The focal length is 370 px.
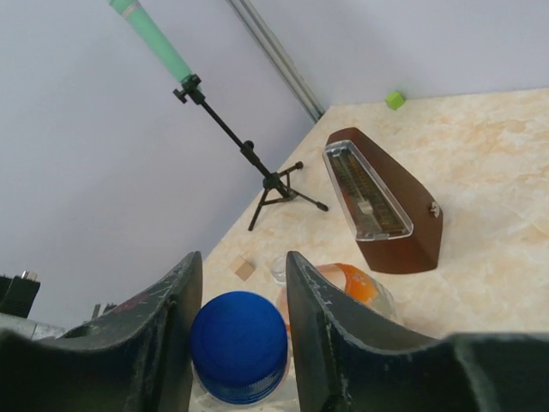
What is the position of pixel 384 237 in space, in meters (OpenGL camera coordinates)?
(0.137, -0.039, -0.472)

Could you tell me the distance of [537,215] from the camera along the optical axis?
0.445 m

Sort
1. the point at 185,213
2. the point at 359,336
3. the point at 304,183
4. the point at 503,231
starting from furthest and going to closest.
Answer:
the point at 185,213 → the point at 304,183 → the point at 503,231 → the point at 359,336

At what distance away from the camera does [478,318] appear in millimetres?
407

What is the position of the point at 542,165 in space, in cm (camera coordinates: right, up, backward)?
(33.9, 5.2, -48.5)

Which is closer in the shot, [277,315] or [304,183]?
[277,315]

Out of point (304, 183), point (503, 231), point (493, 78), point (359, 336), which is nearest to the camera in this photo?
point (359, 336)

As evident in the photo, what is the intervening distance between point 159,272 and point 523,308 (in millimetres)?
679

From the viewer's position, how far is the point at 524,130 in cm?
53.7

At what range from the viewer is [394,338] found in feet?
0.230

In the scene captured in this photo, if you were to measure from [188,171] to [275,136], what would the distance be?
0.245 m

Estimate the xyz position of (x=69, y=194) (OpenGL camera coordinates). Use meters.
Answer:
(-0.403, 0.023, -0.702)

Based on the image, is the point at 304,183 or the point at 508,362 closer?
the point at 508,362

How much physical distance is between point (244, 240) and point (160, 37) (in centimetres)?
41.3

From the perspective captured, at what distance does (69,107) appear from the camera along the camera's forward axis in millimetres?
680

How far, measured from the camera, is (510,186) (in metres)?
0.491

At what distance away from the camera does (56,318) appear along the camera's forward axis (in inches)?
28.50

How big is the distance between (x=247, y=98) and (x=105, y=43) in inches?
12.78

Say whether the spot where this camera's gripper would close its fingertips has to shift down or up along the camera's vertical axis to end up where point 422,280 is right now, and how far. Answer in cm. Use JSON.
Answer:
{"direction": "down", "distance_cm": 7.2}

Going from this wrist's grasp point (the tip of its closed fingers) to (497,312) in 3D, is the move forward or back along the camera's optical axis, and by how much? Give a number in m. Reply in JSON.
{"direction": "forward", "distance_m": 0.251}

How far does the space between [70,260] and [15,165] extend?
20.9cm

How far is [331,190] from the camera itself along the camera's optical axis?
71.4 cm

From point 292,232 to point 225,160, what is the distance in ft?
0.905

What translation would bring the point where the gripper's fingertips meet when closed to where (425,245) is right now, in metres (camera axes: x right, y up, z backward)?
(0.196, -0.026, -0.314)

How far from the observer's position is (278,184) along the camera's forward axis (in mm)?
731

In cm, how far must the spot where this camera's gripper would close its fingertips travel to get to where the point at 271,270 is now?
52.2
